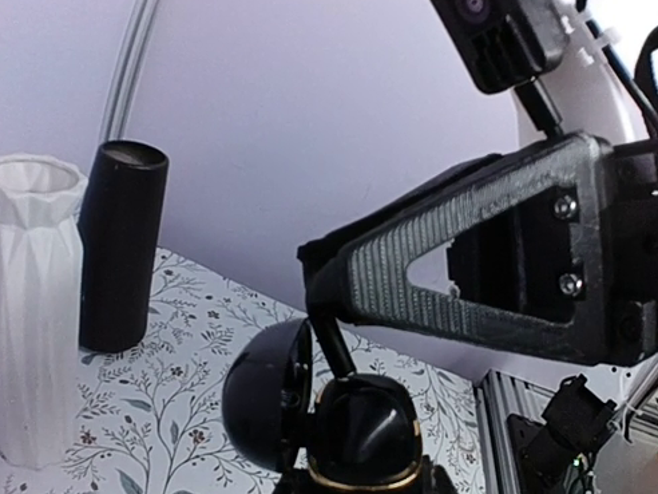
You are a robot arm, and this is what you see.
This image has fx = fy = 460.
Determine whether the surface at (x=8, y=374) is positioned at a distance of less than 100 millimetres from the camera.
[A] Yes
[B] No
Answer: B
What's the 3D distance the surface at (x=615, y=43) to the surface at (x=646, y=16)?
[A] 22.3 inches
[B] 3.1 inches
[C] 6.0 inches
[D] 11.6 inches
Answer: A
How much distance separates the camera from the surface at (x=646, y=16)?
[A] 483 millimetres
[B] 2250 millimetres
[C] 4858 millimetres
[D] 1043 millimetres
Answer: A
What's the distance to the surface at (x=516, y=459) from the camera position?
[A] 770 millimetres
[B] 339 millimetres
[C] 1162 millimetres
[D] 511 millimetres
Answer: D
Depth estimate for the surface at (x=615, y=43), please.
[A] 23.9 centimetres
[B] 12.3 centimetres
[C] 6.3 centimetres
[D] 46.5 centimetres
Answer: B
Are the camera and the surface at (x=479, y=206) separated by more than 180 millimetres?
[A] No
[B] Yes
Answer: A
